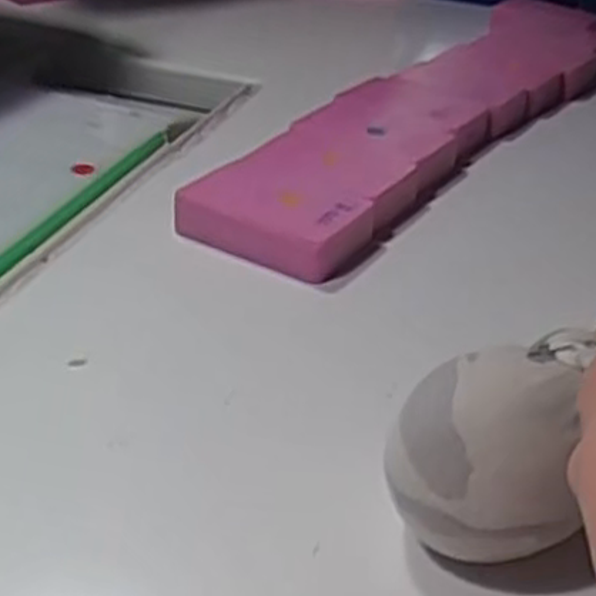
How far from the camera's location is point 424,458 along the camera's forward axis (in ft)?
0.78

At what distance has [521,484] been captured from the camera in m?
0.23

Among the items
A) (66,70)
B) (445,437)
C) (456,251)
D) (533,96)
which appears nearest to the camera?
(445,437)

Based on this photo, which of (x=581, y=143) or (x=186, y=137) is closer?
(x=186, y=137)

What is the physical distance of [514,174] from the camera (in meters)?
0.49

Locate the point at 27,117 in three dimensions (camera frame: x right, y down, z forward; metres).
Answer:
(-0.126, -0.085, 0.463)

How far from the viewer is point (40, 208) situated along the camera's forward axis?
0.40 m

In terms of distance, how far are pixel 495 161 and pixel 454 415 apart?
271mm

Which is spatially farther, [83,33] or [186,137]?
[83,33]

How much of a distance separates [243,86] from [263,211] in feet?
0.59

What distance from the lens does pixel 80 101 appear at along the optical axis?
1.635ft

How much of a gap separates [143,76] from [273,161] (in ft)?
0.64

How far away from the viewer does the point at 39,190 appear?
1.342 ft

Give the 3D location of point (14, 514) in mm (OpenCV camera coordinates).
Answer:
(-85, 65, 300)

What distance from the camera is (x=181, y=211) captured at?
0.39 m

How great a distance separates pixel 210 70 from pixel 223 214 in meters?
0.21

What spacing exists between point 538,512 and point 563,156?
32.8cm

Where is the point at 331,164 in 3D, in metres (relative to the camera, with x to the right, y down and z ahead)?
(0.014, -0.057, 0.414)

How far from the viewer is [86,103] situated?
0.49 m

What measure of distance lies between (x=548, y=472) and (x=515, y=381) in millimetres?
24

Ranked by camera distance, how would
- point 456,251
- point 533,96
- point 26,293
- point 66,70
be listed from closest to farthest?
point 26,293
point 456,251
point 533,96
point 66,70

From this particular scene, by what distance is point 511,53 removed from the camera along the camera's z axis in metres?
0.56

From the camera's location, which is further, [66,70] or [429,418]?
[66,70]
